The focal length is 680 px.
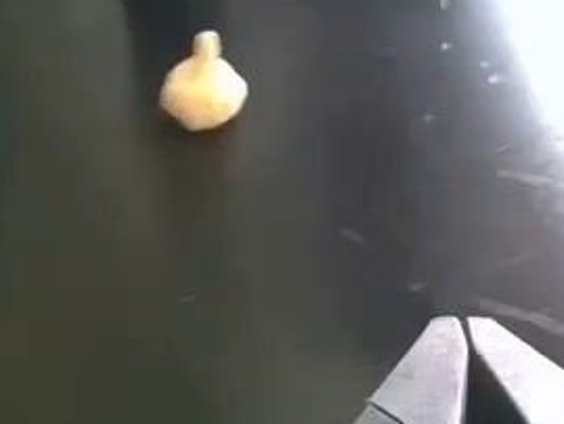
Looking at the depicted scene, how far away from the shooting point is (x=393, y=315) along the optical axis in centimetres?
24.5

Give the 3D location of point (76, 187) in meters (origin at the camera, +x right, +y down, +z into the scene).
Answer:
(-0.083, -0.010, 0.302)

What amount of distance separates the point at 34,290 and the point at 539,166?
0.221 meters

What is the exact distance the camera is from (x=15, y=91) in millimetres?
358

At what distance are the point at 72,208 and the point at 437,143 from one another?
164 millimetres

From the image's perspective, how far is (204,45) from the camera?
0.322 metres

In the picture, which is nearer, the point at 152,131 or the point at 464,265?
the point at 464,265

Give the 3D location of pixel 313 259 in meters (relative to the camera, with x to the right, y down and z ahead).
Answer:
(0.013, 0.018, 0.268)

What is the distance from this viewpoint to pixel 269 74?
1.217ft

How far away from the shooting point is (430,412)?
0.070m

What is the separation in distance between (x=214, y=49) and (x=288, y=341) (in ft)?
0.491

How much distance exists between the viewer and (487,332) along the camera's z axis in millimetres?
94

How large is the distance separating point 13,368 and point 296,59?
8.69 inches

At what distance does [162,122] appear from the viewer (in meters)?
0.337

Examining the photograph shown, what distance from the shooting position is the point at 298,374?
0.747 ft

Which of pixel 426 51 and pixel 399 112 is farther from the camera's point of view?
pixel 426 51

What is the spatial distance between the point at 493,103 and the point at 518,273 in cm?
12.5

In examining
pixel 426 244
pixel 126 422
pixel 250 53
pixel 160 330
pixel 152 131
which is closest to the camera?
pixel 126 422

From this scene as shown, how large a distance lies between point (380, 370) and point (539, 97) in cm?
20.5

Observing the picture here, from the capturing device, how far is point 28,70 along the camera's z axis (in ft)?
1.220

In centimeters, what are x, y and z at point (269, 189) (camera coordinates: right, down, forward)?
(-0.4, -0.9, 29.9)

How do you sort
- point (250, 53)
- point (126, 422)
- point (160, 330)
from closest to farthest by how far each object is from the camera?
point (126, 422), point (160, 330), point (250, 53)

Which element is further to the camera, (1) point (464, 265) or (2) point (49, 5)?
(2) point (49, 5)
